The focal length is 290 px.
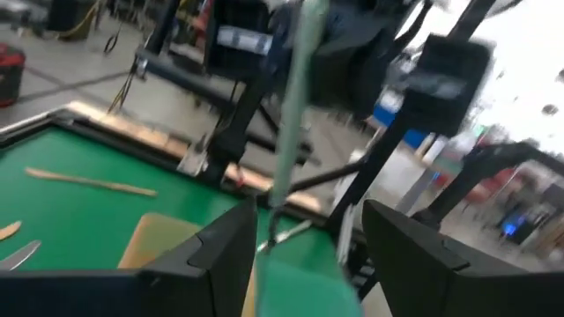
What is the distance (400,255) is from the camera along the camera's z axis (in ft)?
0.255

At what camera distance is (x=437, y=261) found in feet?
0.204

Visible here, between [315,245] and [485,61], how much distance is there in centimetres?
62.2

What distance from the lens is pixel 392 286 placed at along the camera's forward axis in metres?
0.082

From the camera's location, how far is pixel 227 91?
105.5 cm

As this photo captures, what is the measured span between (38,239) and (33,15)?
4252 millimetres

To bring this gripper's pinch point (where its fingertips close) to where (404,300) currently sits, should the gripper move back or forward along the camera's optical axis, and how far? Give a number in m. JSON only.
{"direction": "back", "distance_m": 0.033}

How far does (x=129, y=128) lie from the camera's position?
759 mm

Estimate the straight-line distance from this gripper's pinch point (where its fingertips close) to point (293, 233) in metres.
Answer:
0.637

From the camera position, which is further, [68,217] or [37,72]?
[37,72]

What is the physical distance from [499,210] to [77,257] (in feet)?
14.971

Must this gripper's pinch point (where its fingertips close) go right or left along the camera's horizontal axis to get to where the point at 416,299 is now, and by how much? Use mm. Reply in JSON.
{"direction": "right", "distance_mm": 23}

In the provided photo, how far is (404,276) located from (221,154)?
64.2cm

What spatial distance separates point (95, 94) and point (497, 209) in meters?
4.943

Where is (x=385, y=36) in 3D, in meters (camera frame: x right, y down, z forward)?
(0.060, -0.075, 0.169)

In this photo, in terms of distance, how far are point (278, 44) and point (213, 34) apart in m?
0.056

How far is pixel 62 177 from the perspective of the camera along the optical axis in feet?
1.660

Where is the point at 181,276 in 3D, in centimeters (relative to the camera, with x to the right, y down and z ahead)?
(-1.6, 1.8, 4.6)

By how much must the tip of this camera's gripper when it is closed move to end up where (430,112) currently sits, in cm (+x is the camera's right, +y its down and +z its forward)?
(8.9, -5.2, 8.2)

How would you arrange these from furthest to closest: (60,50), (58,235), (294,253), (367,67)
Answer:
(60,50)
(294,253)
(58,235)
(367,67)

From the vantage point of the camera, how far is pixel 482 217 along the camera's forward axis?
149.28 inches

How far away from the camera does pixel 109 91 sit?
3055 mm

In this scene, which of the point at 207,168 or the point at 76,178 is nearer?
the point at 76,178

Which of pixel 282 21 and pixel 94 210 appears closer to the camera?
pixel 282 21

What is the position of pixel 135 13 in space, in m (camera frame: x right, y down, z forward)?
(-2.455, -2.433, 4.649)

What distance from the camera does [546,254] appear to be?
358.9cm

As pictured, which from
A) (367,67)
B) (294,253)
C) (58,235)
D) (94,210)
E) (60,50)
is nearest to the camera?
(367,67)
